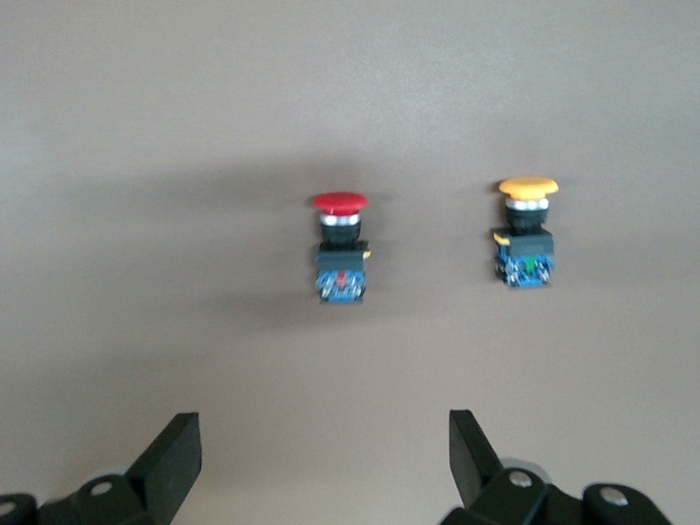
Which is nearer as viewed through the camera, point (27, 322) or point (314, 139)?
point (314, 139)

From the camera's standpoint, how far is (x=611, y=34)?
0.940ft

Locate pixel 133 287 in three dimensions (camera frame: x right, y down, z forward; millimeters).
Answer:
(-172, 18, 331)

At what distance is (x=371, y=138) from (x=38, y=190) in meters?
0.246

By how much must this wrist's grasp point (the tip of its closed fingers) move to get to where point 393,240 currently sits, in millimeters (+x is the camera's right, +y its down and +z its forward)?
(42, -78, 162)

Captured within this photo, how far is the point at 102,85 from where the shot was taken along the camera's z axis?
288 millimetres

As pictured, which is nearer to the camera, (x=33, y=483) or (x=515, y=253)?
(x=515, y=253)

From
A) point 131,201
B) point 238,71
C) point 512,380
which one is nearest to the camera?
point 238,71

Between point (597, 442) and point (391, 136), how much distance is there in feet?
1.089

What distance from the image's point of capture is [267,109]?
0.296 metres

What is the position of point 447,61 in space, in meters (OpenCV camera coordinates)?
(0.066, -0.139, 0.289)

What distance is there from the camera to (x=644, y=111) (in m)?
0.302

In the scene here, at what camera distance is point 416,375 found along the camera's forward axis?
14.14 inches

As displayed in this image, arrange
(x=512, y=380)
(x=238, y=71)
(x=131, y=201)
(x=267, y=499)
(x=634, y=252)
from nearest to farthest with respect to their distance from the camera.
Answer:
(x=238, y=71) < (x=131, y=201) < (x=634, y=252) < (x=512, y=380) < (x=267, y=499)

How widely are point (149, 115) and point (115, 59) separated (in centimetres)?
4.0

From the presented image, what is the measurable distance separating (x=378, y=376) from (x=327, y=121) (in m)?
0.209

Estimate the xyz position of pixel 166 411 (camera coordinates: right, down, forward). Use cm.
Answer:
(-16.0, 12.8, 36.3)

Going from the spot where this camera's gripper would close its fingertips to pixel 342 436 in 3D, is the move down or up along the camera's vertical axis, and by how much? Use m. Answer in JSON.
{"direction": "down", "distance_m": 0.094}

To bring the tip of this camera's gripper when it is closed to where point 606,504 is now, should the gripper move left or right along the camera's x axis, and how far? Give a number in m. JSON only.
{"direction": "right", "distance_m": 0.067}

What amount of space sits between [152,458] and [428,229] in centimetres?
24.9

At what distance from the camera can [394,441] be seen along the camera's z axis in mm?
377

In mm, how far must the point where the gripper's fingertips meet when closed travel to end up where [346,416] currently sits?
218

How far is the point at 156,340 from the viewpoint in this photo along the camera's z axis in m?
0.344

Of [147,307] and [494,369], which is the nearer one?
[147,307]

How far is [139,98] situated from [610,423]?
18.44 inches

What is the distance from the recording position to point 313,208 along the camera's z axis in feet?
1.042

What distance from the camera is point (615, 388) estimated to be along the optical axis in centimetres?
36.8
